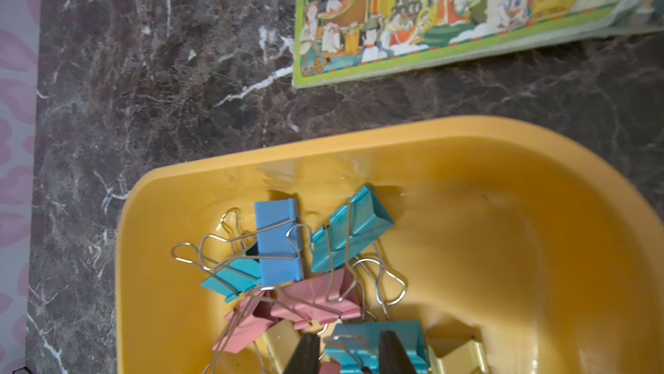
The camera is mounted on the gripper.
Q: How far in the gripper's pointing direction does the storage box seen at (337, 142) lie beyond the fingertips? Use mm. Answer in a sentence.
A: Measured along the approach axis, the fingertips are short of the storage box seen at (337, 142) by 30 millimeters.
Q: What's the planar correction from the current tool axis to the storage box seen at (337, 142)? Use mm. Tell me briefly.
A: Go 3 millimeters left and 64 millimeters up.
